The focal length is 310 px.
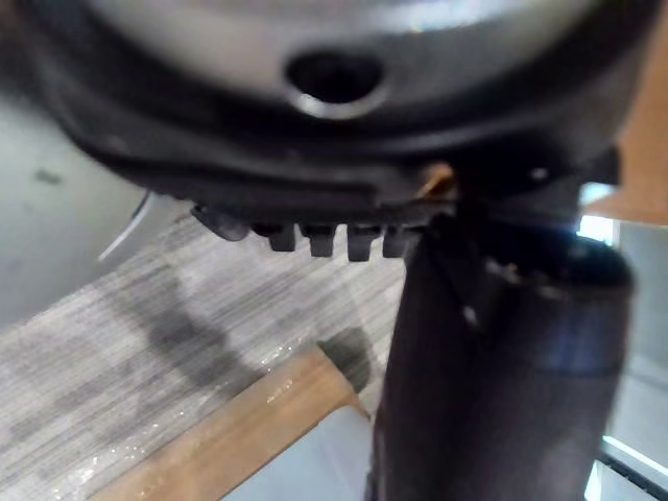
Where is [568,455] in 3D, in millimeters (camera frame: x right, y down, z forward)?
(31, 27, 45)

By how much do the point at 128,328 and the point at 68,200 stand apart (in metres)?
0.61

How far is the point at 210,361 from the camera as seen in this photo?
0.69 meters

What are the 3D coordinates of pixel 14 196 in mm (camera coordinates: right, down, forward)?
(-88, -19, 81)

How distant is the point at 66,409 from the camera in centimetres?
57.7

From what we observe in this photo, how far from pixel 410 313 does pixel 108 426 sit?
807 mm

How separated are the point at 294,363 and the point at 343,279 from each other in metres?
0.24

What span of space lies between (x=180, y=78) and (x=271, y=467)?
1.987 ft

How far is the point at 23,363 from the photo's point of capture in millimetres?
522

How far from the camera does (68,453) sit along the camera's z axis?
1.982 feet

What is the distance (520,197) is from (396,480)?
5.9 centimetres

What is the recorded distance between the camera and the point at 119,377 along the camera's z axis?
0.61 metres

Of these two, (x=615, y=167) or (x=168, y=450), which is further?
(x=168, y=450)

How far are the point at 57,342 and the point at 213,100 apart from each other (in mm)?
703

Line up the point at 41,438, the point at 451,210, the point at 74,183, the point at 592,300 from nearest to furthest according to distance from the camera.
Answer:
1. the point at 592,300
2. the point at 451,210
3. the point at 74,183
4. the point at 41,438

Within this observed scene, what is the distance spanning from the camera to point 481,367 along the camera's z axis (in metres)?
0.05

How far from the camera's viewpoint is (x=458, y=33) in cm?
4.3

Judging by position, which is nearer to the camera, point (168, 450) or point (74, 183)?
point (74, 183)

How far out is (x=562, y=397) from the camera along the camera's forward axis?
0.04 m

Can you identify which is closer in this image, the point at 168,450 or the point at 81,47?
the point at 81,47

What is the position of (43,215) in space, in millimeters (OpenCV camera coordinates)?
(-88, -16, 89)

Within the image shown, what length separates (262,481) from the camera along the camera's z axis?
510 millimetres

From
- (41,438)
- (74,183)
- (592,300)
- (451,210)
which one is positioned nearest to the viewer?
(592,300)
